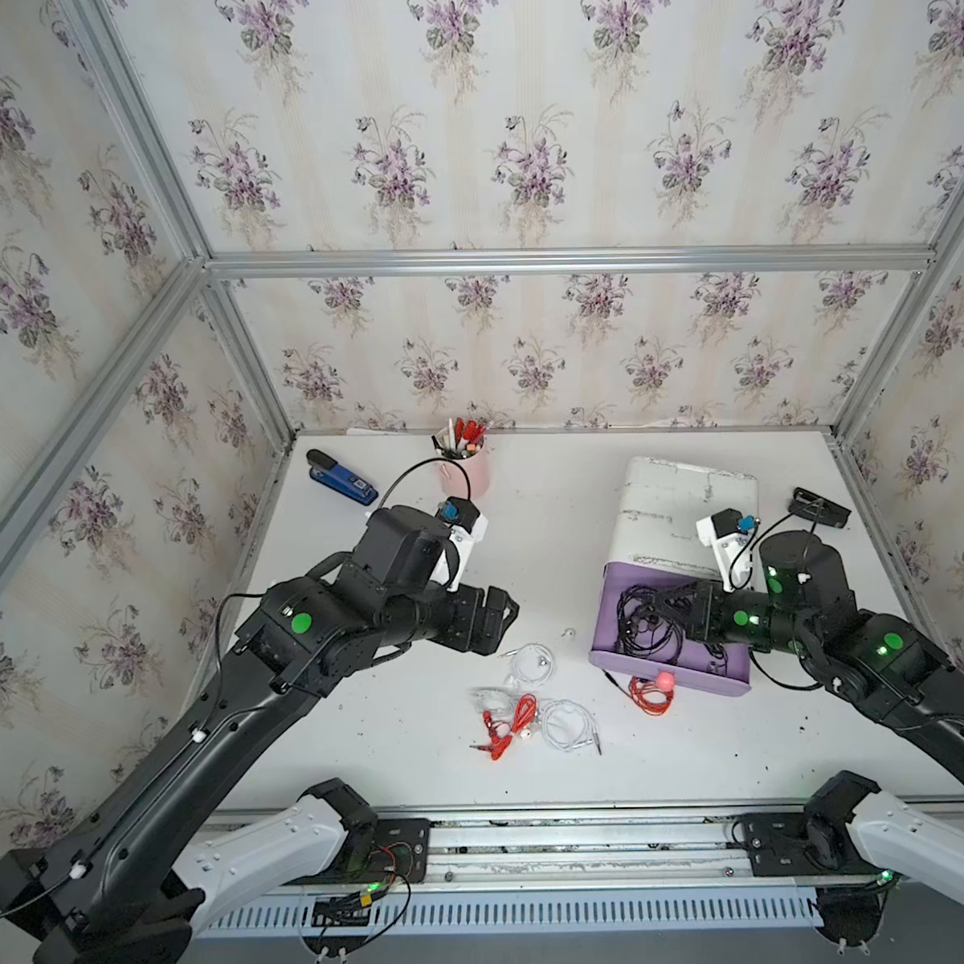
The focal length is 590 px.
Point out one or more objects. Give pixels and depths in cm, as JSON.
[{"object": "purple top drawer", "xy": [631, 633], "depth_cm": 77.0}, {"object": "black wired earphones coiled", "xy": [716, 651], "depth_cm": 76.7}, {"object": "red scissors in cup", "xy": [470, 431], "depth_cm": 106.2}, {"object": "white wired earphones coiled", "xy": [566, 724], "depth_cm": 85.2}, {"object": "white drawer cabinet", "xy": [661, 504], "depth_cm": 82.4}, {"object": "blue stapler", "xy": [325, 471], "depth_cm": 111.5}]
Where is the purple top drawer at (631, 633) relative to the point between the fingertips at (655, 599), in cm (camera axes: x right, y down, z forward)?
-2.2, 5.4, 5.3
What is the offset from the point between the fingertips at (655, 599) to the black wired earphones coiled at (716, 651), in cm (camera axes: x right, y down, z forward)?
9.0, 7.7, 5.0
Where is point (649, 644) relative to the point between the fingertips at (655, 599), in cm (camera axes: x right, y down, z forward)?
-0.7, 5.5, -0.1
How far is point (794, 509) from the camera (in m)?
1.092
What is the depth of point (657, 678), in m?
0.727
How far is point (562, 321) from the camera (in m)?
1.088
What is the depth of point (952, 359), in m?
0.975
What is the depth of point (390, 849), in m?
0.740
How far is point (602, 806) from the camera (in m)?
0.799
